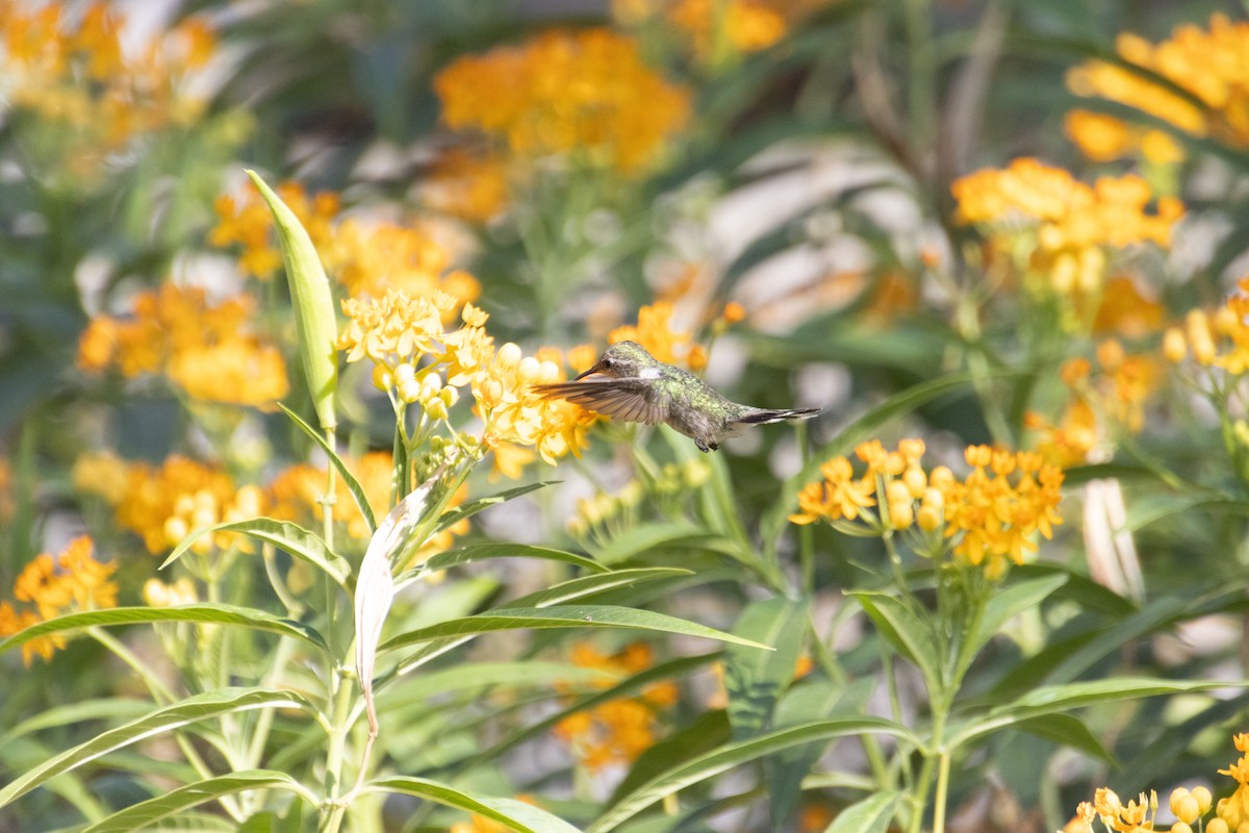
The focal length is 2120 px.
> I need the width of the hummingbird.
0.02m.
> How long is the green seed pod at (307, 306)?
0.08m.
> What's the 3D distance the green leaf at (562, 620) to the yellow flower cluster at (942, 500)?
0.15m.
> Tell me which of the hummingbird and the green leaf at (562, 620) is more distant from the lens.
The hummingbird.
